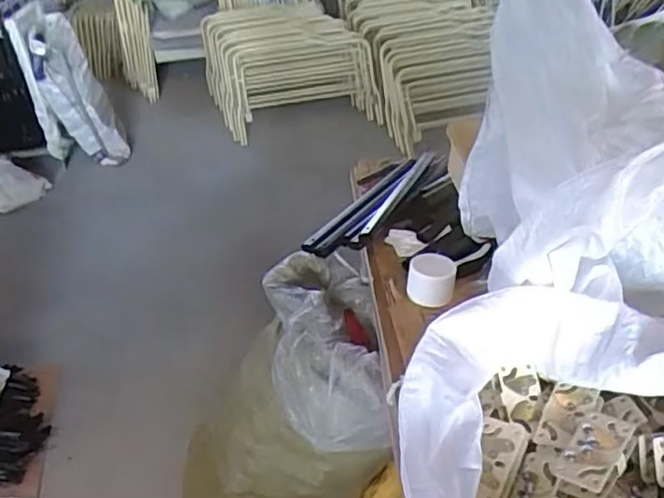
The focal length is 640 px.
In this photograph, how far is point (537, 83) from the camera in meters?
0.71

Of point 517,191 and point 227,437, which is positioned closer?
point 517,191

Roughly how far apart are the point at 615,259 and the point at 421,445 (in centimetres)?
32.1

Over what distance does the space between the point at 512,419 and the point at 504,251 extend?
162mm

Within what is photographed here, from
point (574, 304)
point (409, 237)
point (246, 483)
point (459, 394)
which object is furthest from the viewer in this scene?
point (246, 483)

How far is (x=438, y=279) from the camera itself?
0.90 meters

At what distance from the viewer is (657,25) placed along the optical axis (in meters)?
0.98

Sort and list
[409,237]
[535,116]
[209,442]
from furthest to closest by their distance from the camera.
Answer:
[209,442]
[409,237]
[535,116]

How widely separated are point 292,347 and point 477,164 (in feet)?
1.78

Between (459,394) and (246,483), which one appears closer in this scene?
(459,394)

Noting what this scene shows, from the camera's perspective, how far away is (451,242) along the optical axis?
3.319 feet

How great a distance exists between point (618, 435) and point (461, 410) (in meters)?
0.15

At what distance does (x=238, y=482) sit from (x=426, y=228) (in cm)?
68.6

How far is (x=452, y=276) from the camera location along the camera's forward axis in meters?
0.91

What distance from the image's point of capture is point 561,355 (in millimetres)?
630

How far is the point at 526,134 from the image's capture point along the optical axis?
2.337 ft

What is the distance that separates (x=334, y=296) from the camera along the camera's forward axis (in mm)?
1415

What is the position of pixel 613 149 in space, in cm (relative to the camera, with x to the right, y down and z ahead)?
(24.7, -8.7, 55.9)

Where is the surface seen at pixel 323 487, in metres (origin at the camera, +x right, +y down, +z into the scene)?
(-0.018, 0.477, 1.272)

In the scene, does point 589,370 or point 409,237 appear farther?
point 409,237

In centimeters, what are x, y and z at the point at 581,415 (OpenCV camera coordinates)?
(22.9, 15.3, 58.5)

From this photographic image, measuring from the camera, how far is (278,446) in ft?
4.16

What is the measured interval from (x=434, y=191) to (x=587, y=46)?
465mm
